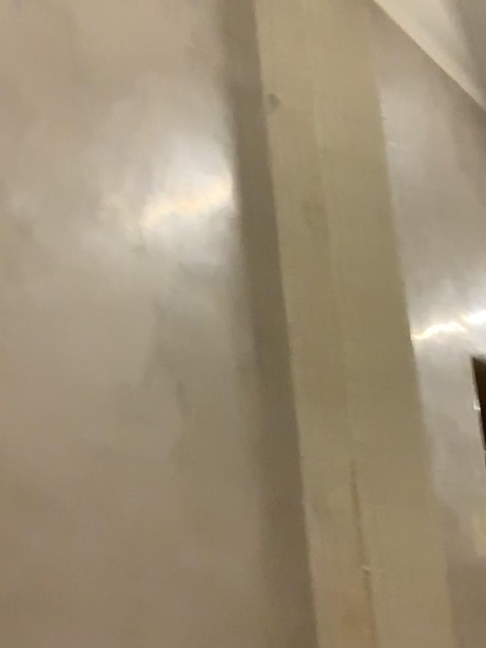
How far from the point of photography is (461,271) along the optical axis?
15.5 ft

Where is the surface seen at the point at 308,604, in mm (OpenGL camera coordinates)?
(182, -770, -2931)

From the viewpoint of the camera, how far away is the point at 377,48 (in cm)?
447

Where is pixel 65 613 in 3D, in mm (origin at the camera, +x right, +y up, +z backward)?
(-357, -586, -2198)

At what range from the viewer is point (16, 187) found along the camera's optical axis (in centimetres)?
235

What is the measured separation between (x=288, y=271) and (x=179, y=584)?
40.5 inches

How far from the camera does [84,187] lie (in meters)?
2.56

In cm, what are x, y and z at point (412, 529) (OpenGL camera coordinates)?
(49, -59, -301)

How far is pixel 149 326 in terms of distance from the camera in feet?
8.73

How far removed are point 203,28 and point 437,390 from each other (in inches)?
70.8

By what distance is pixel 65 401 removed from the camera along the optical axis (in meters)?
2.34

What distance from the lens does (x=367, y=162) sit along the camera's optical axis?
138 inches

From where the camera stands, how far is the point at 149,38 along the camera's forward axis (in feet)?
9.72

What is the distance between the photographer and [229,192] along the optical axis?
10.4 feet
